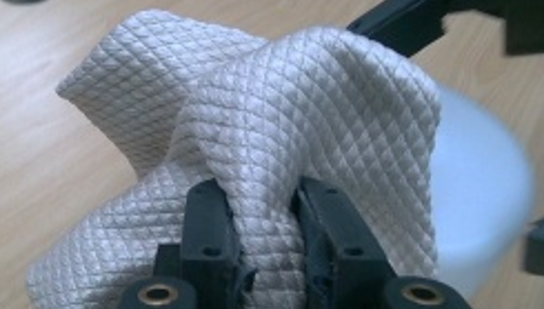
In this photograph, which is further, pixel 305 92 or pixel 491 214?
pixel 491 214

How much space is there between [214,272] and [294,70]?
40 millimetres

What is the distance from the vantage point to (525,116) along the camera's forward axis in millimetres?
384

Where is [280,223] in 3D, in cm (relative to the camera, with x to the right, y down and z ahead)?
(0.1, 1.2, 8.3)

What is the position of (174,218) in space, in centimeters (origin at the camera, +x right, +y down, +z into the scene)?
(-1.9, 1.3, 9.2)

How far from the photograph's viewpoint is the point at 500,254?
0.14 meters

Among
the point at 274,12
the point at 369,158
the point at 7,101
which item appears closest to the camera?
the point at 369,158

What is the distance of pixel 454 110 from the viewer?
0.551ft

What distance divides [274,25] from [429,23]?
26.9cm

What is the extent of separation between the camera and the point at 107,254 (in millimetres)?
93

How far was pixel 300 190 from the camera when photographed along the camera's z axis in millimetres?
90

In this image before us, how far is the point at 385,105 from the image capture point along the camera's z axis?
0.09 metres

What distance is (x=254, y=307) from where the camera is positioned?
8.0 centimetres

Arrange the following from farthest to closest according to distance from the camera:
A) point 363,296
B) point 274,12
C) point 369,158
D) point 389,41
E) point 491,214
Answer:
1. point 274,12
2. point 389,41
3. point 491,214
4. point 369,158
5. point 363,296

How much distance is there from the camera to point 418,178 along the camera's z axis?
9.9 centimetres

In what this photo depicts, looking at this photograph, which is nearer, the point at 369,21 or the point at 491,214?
the point at 491,214

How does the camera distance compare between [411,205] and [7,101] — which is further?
[7,101]

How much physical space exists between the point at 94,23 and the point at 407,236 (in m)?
0.38

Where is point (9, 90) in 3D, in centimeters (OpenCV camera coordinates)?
(-18.8, -4.7, 32.9)

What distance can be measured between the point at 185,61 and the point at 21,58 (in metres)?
0.32

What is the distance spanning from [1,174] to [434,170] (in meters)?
0.24

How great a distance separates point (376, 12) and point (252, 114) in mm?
114

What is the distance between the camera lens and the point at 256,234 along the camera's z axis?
80 mm
